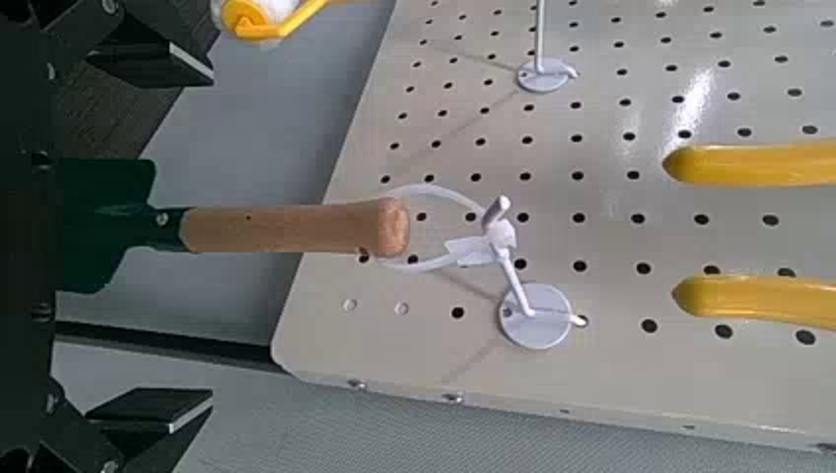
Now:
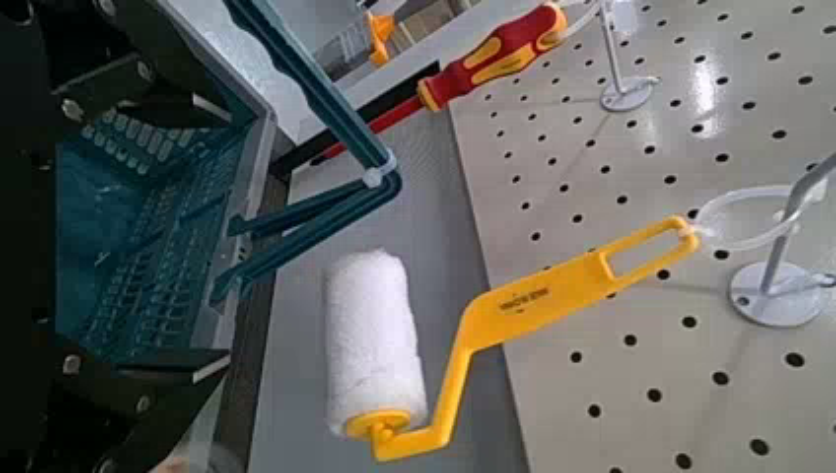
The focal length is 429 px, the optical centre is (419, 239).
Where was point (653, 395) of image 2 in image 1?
[442, 114]
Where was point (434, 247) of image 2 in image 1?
[361, 32]
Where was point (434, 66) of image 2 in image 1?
out of view
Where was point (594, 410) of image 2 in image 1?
[403, 118]
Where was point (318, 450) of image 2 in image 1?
[208, 138]
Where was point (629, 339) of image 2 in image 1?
[448, 87]
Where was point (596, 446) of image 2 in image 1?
[392, 132]
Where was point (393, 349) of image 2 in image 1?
out of view
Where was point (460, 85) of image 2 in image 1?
out of view
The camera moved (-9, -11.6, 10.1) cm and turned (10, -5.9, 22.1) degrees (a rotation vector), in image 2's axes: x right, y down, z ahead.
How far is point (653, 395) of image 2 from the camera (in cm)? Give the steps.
Match in image 1: (442, 114)
Lens distortion: small
Corrected for the turn = (442, 114) rotated by (-10, 5.9, -22.1) degrees = (451, 182)
Parallax in y = 182 - 395 = -213 px
Pixels from centre = 182 - 239 = -57 px
Depth = (focal length * move down - pixels from centre * move ahead) / parallax = (429 * (-11.6) - (-57) * 10.1) / (-213) = (-4976.4 - (-575.7)) / (-213) = -4400.7 / (-213) = 20.7 cm
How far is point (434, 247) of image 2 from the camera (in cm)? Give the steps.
Match in image 1: (361, 32)
Lens distortion: small
Corrected for the turn = (361, 32) rotated by (-10, 5.9, -22.1) degrees = (352, 144)
Parallax in y = 144 - 247 = -103 px
Pixels from centre = 144 - 239 = -95 px
Depth = (focal length * move down - pixels from centre * move ahead) / parallax = (429 * (-11.6) - (-95) * 10.1) / (-103) = (-4976.4 - (-959.5)) / (-103) = -4016.9 / (-103) = 39.0 cm
